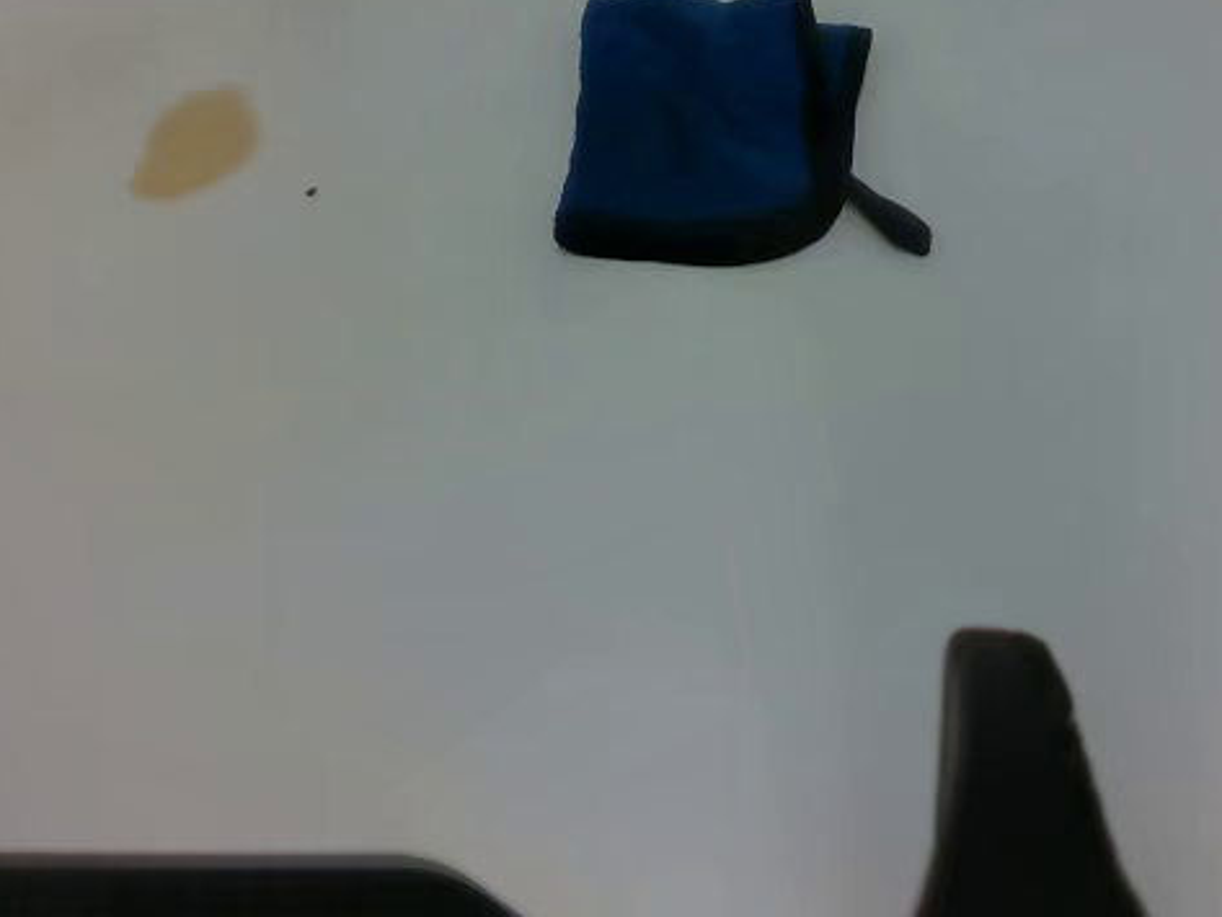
**Which way would you flick the stain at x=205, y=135, left or right from the camera's view, to shrink its gap to the blue rag?**
Right

**If the image is rotated 180 degrees, which side of the stain does the blue rag end up on: left or right?**
Left

